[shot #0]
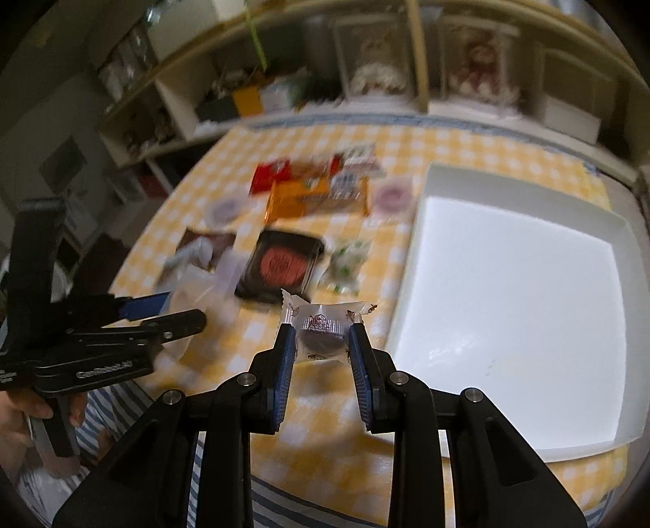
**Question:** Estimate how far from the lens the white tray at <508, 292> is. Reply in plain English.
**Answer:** 18.5 cm, roughly.

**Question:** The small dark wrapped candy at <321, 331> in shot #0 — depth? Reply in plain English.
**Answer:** Close to 11.9 cm.

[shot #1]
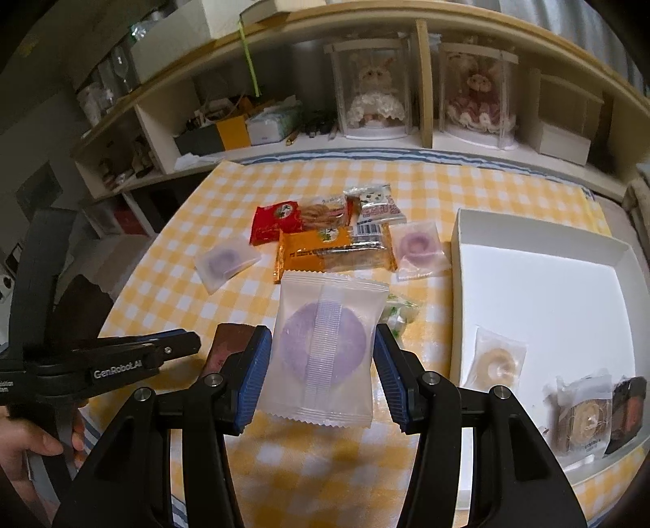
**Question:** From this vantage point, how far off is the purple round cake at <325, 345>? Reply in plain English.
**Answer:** Maybe 12.1 cm.

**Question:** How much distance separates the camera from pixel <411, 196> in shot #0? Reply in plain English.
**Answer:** Somewhere near 26.5 cm.

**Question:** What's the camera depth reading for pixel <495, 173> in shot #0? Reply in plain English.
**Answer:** It's 20.8 cm away.

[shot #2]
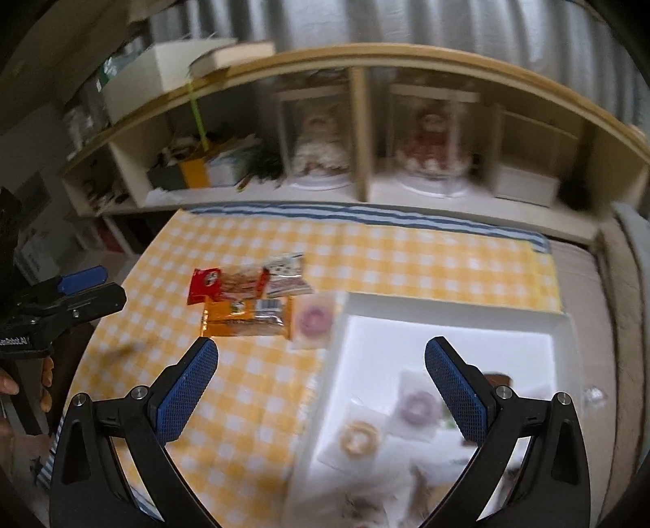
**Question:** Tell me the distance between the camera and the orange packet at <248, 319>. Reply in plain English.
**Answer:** It's about 28.9 cm away.

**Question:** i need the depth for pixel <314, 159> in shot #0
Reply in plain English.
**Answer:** About 31.8 cm.

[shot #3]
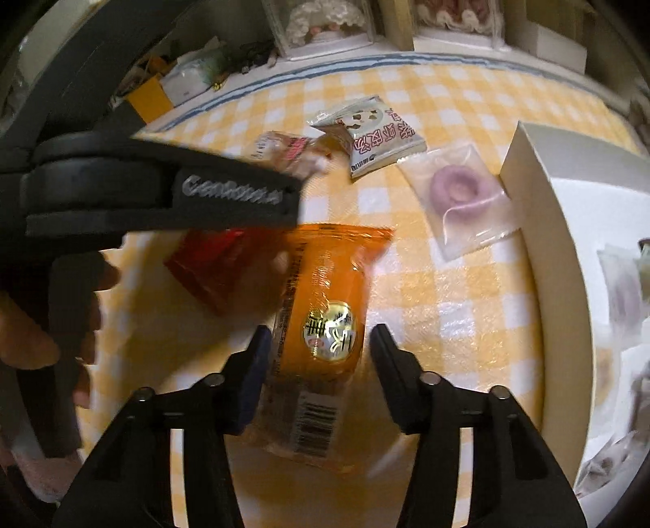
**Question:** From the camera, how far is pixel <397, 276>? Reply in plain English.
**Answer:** Its depth is about 12.7 cm.

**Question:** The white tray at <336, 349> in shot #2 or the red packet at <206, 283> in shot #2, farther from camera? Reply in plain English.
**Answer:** I'd go with the red packet.

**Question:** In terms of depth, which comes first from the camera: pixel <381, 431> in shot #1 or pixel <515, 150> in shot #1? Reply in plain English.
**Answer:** Pixel <381, 431> in shot #1 is the nearer one.

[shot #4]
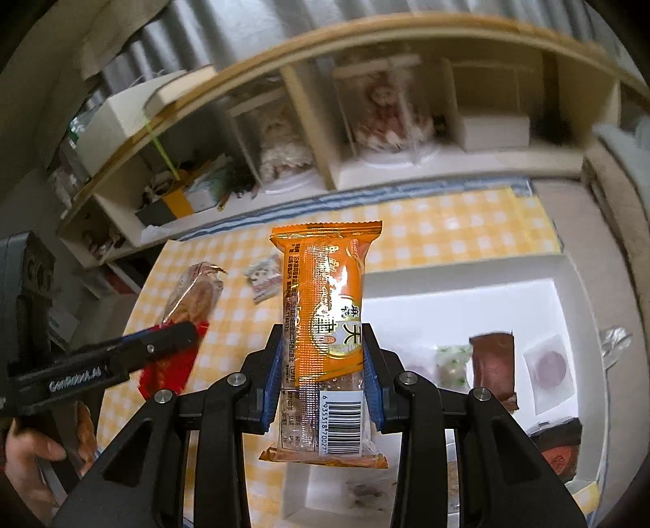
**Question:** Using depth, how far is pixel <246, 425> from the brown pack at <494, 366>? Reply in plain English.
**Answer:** ~23.1 cm

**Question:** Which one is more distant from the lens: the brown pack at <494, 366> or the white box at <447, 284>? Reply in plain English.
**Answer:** The white box lies farther out.

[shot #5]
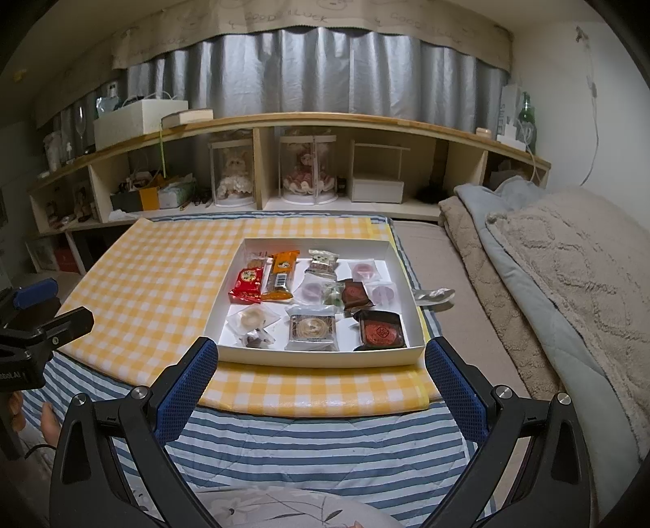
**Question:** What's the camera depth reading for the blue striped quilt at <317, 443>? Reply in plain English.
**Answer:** I'd estimate 23.2 cm.

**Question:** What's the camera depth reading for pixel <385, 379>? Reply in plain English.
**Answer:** About 30.2 cm.

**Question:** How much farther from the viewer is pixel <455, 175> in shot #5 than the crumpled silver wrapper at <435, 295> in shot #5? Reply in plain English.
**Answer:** Pixel <455, 175> in shot #5 sits 32.7 cm further back.

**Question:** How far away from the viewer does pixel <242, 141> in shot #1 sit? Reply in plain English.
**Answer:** Estimated at 54.1 cm.

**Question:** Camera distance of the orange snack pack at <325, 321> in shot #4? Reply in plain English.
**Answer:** That's 10.1 cm.

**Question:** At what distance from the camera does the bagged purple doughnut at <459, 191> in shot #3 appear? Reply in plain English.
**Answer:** Roughly 13.1 cm.

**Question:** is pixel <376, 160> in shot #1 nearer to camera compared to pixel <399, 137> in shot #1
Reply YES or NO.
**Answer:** YES.

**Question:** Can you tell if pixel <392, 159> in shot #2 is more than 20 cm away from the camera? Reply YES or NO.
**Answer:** YES.

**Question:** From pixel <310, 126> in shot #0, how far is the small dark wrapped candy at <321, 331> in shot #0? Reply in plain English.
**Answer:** Close to 41.0 cm.

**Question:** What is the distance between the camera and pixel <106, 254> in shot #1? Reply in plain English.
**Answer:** 87.9 cm from the camera.

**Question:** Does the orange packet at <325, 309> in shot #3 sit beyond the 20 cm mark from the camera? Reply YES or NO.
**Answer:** NO.

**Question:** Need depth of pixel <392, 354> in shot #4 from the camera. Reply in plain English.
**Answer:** Somewhere near 9.2 cm.

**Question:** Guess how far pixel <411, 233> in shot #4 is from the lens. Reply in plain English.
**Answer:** 32.3 cm or so.

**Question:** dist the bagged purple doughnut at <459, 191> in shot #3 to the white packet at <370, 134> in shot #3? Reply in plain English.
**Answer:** ~6.5 cm

